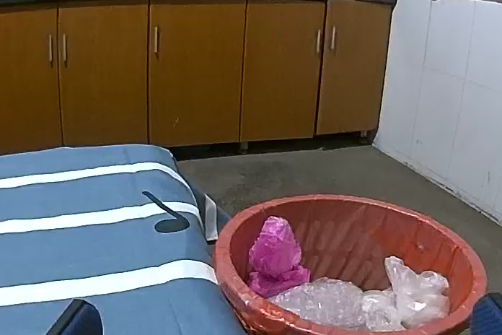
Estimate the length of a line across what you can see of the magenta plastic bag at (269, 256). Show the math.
Physical span ≈ 5.6 cm
Opposite edges: (249, 265), (299, 245)
Span in pixels = sqrt((299 - 249)^2 + (265 - 245)^2) = 54 px
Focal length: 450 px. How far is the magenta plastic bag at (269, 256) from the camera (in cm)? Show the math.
Distance = focal length * physical span / span in pixels = 450 * 5.6 / 54 = 46.7 cm
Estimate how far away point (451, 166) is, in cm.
183.8
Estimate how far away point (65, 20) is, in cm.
152.2
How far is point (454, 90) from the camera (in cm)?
176.6
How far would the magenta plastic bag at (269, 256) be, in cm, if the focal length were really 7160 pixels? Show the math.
Distance = focal length * physical span / span in pixels = 7160 * 5.6 / 54 = 742.5 cm
